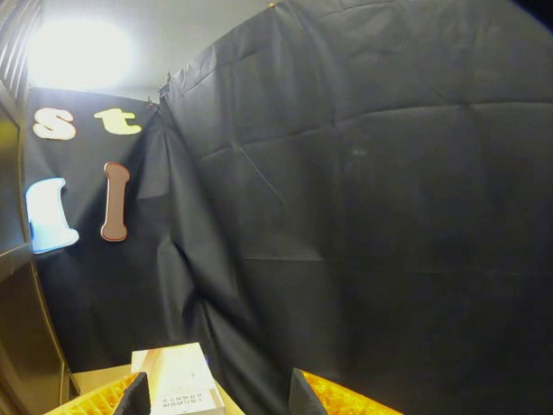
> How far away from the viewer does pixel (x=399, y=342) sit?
52.6 cm
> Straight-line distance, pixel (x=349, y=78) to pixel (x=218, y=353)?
110.2 cm
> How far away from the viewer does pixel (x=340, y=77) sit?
62.8 cm
